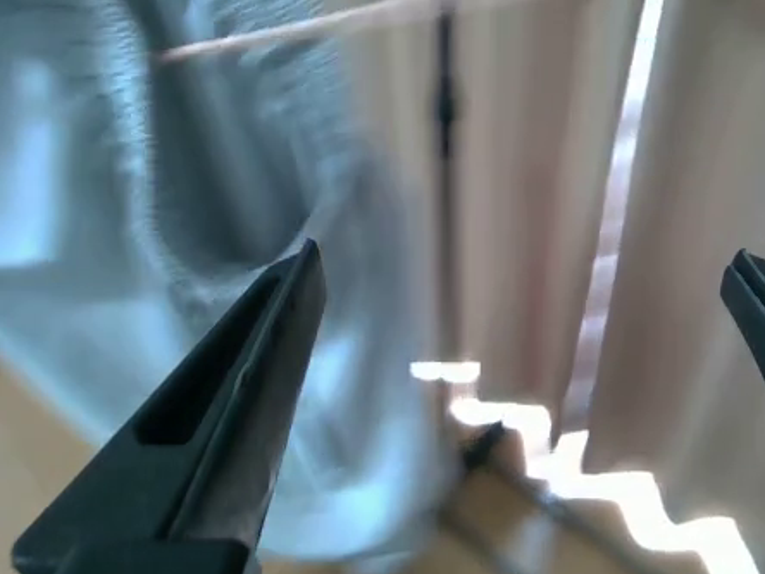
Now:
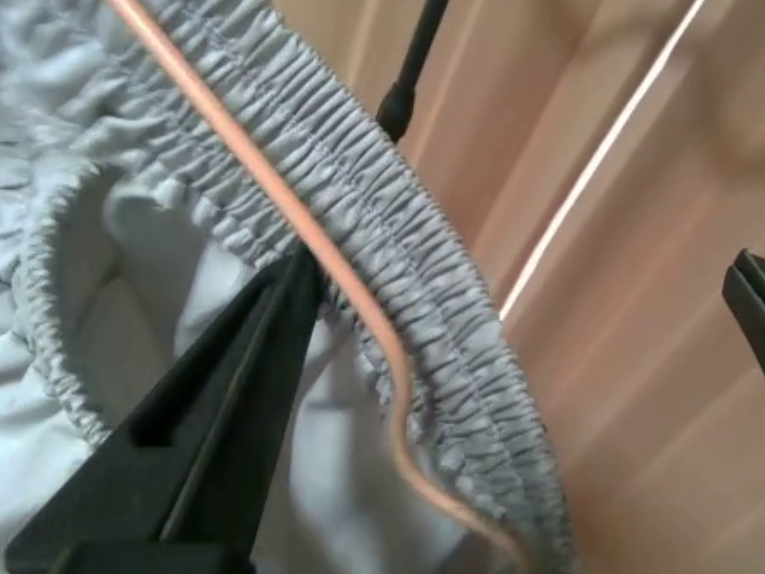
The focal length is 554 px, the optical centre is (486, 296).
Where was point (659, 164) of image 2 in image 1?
[696, 54]
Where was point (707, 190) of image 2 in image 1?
[750, 58]
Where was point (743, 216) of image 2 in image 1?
out of view
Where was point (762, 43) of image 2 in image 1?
out of view
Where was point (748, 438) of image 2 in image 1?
out of view
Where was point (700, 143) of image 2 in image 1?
[727, 17]
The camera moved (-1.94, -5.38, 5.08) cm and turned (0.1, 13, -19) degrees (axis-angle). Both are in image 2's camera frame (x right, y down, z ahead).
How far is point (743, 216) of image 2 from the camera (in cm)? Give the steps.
In image 1: out of view, so can't triangulate
Estimated depth ≈ 52.8 cm
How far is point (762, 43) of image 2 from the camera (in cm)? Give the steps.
In image 1: out of view, so can't triangulate
Estimated depth ≈ 46.6 cm
